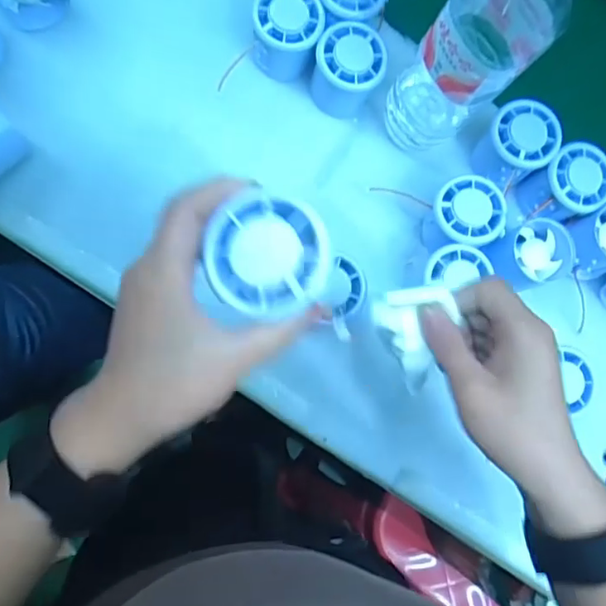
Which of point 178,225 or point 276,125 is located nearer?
point 178,225

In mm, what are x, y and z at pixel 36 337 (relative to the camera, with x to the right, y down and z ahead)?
(-202, 26, 413)

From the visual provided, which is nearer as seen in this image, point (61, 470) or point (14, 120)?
point (61, 470)

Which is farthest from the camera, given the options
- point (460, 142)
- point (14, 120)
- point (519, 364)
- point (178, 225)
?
point (460, 142)

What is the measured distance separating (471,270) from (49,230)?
33.6 cm

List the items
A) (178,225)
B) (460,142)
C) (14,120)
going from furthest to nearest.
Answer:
(460,142), (14,120), (178,225)

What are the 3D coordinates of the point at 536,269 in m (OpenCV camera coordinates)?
(0.185, -0.027, 0.435)

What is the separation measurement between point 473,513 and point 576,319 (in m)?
0.185

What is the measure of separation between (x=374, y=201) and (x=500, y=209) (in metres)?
0.104

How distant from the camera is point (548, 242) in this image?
0.439 metres

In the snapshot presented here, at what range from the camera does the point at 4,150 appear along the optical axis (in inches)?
16.51

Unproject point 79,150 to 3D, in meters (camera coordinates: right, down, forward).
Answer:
(-0.182, -0.124, 0.443)

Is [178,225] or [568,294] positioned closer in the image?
[178,225]

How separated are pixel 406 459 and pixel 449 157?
26.3 centimetres

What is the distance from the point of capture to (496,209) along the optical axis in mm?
423

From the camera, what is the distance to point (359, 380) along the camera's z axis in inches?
17.65

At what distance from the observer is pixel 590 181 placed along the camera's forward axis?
1.437 feet

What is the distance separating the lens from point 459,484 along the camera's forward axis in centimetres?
43.9

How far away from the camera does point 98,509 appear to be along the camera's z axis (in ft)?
0.824

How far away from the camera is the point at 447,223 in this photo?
16.48 inches

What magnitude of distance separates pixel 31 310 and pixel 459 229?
331 millimetres

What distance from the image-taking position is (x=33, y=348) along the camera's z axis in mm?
409

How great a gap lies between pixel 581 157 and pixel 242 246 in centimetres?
33.2
